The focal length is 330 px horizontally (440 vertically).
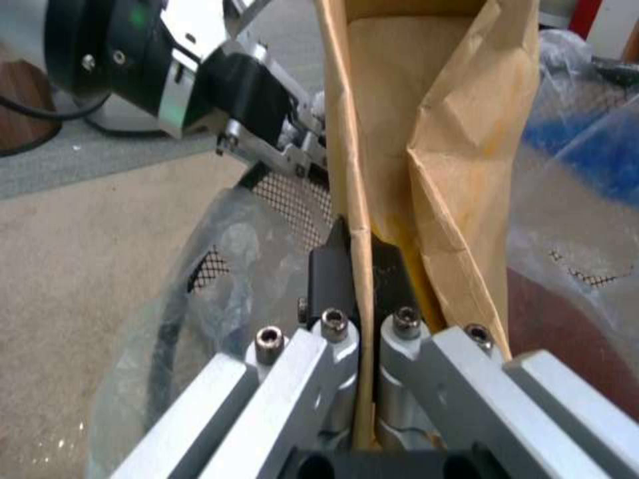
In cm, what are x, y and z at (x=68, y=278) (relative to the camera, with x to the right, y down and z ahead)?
(-46.2, 5.3, 59.3)

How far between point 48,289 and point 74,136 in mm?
485

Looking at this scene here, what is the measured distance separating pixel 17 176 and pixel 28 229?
0.607 feet

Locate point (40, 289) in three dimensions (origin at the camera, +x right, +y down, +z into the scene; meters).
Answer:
(-0.499, 0.066, 0.576)

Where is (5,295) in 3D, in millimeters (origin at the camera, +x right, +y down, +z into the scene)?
(-547, 72, 563)

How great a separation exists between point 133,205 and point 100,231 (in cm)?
8.5

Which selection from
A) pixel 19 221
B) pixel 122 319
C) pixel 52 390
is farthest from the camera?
pixel 19 221

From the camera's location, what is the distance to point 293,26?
174.1cm

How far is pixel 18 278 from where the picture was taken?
58.8cm

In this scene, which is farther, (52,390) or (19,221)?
(19,221)

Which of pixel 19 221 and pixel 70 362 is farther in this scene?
pixel 19 221

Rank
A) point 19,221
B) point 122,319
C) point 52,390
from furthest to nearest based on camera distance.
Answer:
point 19,221 > point 122,319 > point 52,390

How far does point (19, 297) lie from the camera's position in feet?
1.849

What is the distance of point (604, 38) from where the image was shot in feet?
4.750

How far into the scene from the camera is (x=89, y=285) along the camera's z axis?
584 millimetres

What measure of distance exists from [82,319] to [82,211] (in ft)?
0.846

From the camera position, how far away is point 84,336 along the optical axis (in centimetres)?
51.9

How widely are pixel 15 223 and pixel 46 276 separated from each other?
6.82 inches

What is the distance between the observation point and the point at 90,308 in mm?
554

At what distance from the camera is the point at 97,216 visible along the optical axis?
0.704 metres

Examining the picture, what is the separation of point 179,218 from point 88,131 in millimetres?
468

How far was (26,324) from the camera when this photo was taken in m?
0.529

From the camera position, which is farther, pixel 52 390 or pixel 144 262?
pixel 144 262
